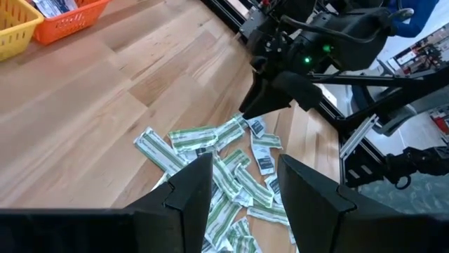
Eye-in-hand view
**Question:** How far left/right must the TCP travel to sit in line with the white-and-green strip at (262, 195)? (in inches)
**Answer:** right by 2.0 in

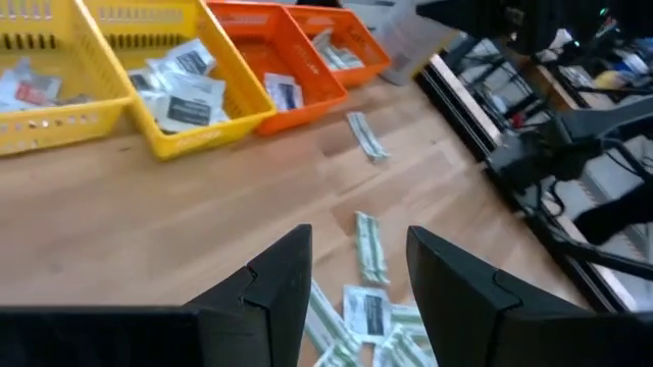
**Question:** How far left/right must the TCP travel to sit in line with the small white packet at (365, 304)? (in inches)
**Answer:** right by 1.0 in

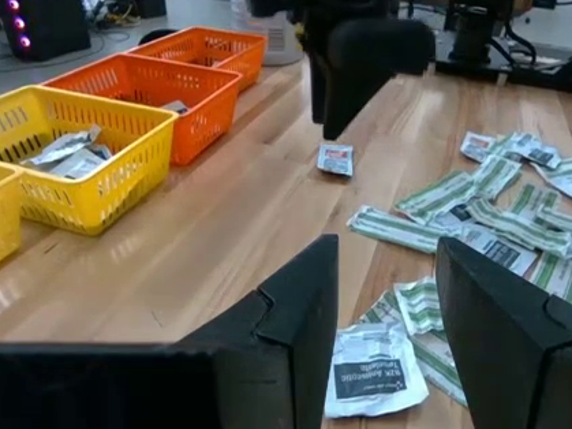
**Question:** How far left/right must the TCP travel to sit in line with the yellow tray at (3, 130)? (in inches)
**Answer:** left by 11.9 in

